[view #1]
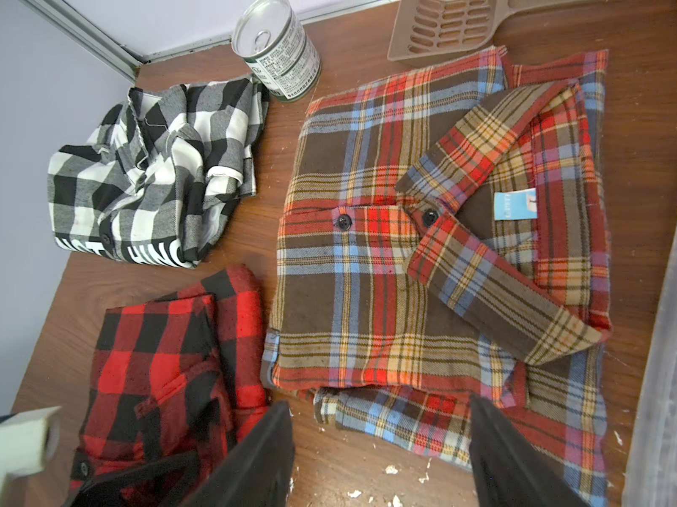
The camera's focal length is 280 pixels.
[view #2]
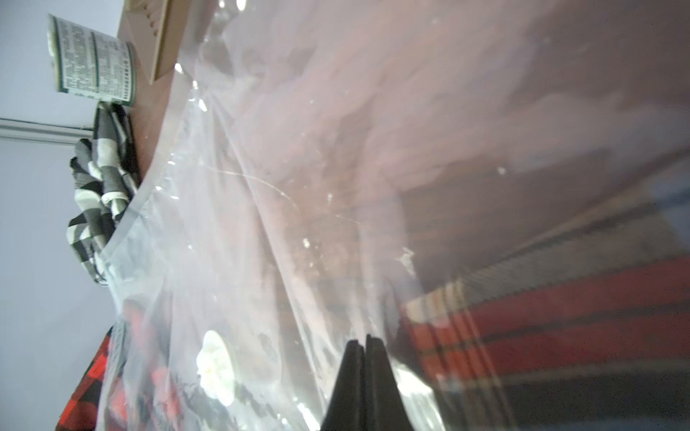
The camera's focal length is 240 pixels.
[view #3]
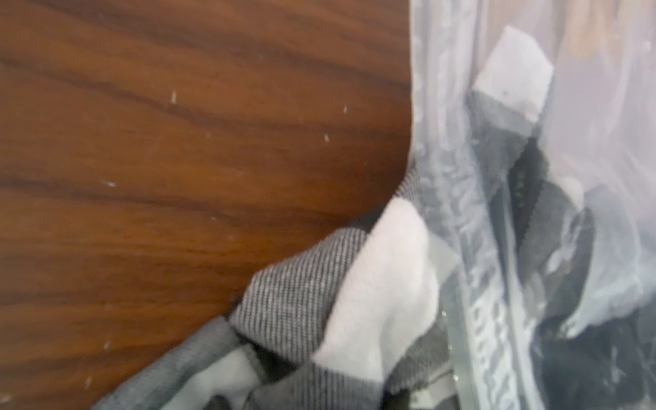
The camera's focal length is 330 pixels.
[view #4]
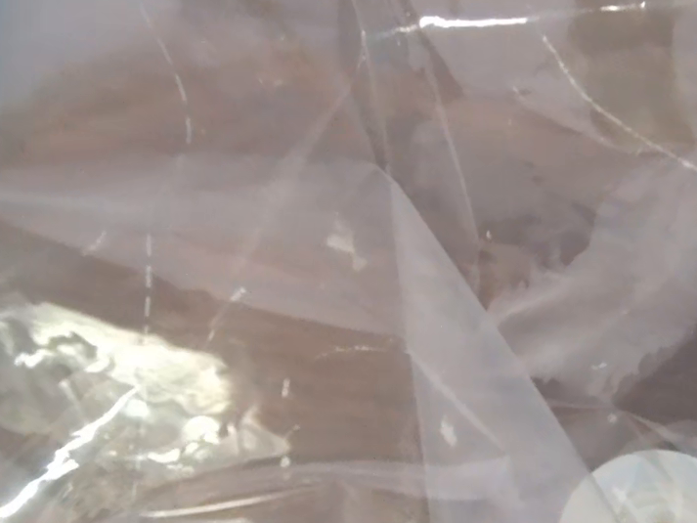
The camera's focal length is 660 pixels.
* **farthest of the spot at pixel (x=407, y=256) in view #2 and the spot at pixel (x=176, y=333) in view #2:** The spot at pixel (x=176, y=333) in view #2
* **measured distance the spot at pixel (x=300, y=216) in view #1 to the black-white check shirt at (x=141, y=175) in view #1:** 30.7 cm
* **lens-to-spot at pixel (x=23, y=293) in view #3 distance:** 6.6 cm
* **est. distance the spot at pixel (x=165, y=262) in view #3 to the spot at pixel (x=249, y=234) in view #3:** 2.3 cm
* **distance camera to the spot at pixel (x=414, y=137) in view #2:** 8.5 cm
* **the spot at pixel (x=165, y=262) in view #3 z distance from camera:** 8.1 cm
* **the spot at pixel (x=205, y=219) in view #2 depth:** 17.6 cm
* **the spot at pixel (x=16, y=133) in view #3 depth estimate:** 6.1 cm
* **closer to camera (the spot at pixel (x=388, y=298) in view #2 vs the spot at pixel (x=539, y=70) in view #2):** The spot at pixel (x=539, y=70) in view #2
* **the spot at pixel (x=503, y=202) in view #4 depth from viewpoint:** 22.5 cm
